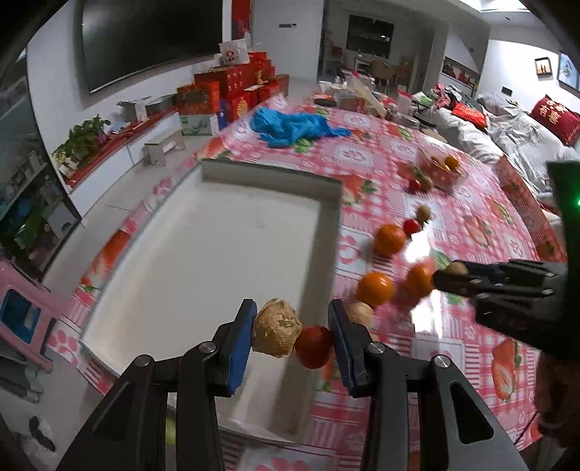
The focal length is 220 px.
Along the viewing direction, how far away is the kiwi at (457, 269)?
0.158m

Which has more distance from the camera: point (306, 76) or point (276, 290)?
point (306, 76)

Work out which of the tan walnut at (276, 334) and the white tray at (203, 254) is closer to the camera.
the tan walnut

